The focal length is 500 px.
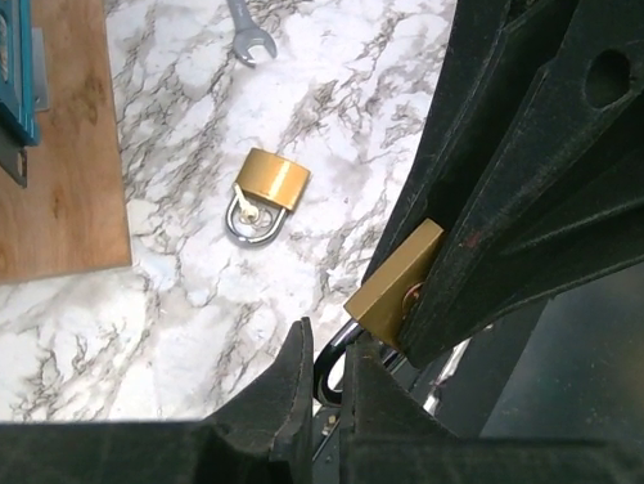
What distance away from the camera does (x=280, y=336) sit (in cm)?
48.8

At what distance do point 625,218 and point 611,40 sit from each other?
0.060 meters

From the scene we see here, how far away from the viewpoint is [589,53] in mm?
84

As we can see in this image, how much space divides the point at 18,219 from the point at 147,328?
0.156 m

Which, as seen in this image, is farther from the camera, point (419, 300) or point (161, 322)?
point (161, 322)

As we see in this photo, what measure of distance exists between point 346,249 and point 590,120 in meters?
0.443

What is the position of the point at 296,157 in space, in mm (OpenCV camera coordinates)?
(-27, -91, 559)

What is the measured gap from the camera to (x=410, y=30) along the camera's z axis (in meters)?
0.643

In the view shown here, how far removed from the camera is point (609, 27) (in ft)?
0.264

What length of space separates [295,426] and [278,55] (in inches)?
22.96

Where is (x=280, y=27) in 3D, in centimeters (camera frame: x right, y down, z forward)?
(-4.8, -25.4, 61.8)

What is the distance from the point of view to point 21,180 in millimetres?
224

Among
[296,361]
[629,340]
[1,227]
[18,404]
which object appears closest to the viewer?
[296,361]

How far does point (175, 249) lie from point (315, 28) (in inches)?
12.56

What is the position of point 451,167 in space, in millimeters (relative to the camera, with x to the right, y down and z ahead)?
(31, -17, 117)

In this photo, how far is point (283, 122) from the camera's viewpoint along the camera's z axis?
0.572m

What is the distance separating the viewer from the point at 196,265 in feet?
1.652

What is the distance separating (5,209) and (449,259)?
1.624ft

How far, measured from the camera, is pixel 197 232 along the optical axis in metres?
0.516

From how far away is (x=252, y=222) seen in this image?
526 mm

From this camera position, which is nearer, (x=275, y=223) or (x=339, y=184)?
(x=275, y=223)

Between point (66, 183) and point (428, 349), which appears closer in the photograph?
point (428, 349)

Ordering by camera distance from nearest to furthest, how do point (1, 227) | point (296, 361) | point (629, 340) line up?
1. point (296, 361)
2. point (1, 227)
3. point (629, 340)
